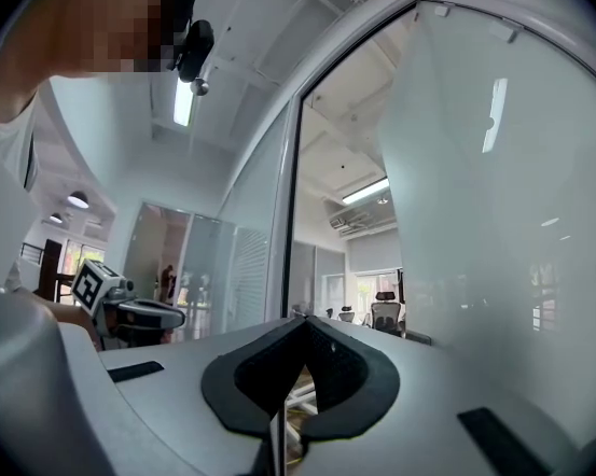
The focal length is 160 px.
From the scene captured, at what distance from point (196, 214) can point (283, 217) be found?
2.37 meters

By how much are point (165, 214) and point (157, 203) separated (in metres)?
0.22

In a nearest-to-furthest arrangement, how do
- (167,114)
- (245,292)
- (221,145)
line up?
(245,292) → (167,114) → (221,145)

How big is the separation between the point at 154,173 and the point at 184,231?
1.11 m

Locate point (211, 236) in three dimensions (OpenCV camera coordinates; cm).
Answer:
(-136.5, -2.5, 240.3)

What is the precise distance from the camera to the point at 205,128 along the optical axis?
221.0 centimetres

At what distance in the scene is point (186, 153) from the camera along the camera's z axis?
2382mm

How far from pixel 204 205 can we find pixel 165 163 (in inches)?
41.33

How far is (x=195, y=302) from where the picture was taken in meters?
2.04

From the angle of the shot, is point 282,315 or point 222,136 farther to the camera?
point 222,136

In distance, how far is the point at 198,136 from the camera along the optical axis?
2.33 m

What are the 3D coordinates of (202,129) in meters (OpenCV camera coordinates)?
(-1.626, -1.830, 2.217)

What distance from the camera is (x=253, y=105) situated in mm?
1854

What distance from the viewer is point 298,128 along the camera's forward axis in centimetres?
71.8

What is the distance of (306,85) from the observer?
2.401 feet

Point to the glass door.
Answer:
(491, 235)

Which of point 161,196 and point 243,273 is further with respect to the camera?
point 161,196

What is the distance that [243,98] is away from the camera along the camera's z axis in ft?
5.84
